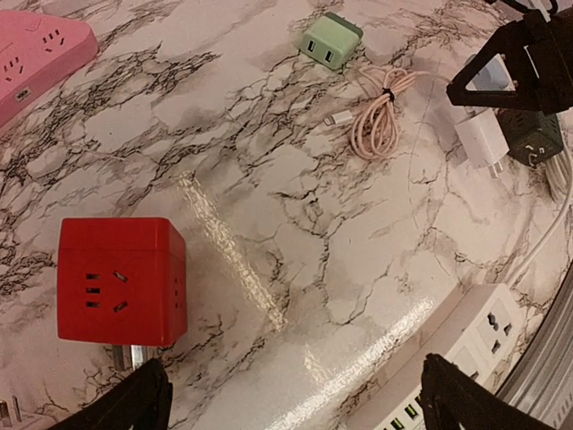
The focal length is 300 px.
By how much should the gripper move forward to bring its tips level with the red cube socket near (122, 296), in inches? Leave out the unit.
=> 1.2
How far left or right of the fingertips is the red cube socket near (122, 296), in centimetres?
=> 7.6 to the left
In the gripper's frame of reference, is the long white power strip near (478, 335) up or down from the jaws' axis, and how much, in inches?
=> 2.4 down
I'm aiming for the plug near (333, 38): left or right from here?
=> right
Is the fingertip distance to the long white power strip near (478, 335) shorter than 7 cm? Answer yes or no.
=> No
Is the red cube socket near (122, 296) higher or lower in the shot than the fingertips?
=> Higher
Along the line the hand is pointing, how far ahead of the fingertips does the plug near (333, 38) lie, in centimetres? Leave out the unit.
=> 20.3
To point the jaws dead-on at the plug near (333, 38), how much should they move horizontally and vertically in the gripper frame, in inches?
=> 1.3 to the right and 5.3 up
